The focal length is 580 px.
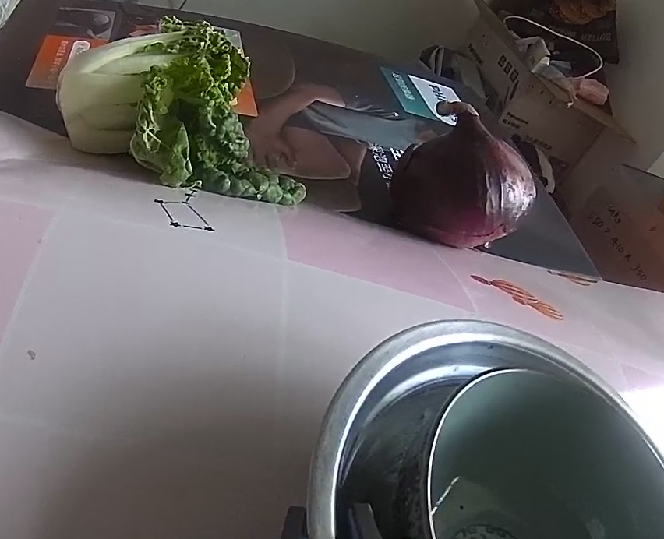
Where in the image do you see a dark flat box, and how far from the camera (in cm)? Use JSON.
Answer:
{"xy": [323, 79], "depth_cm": 55.7}

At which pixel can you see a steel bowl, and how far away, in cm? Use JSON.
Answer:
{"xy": [386, 383], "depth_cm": 17.0}

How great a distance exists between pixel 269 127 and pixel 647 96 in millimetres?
1224

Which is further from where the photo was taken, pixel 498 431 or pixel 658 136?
pixel 658 136

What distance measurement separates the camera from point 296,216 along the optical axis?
1.076 ft

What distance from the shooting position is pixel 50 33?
453 millimetres

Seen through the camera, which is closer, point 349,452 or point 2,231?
point 349,452

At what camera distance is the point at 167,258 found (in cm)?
23.9

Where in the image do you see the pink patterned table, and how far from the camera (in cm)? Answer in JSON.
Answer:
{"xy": [10, 336], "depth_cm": 18.4}

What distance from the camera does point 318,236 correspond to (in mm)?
300

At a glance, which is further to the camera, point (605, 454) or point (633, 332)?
point (633, 332)

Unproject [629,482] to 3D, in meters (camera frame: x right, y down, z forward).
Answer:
(0.112, 0.075, 0.185)

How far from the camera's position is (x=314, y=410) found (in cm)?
21.2

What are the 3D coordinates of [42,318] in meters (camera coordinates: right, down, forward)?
(-0.106, 0.014, 0.195)

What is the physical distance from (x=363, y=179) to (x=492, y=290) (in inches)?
6.33

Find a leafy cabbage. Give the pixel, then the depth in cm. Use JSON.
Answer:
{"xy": [160, 102], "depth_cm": 30.3}

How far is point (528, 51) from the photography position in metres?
1.339

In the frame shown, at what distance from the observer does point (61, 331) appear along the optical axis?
19.4 centimetres

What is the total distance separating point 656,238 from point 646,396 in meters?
0.653

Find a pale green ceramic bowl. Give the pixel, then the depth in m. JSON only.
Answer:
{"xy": [556, 444], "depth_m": 0.197}

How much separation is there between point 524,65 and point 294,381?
133.9cm

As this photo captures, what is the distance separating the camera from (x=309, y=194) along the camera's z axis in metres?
0.402

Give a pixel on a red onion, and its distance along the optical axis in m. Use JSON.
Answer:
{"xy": [467, 187], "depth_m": 0.374}
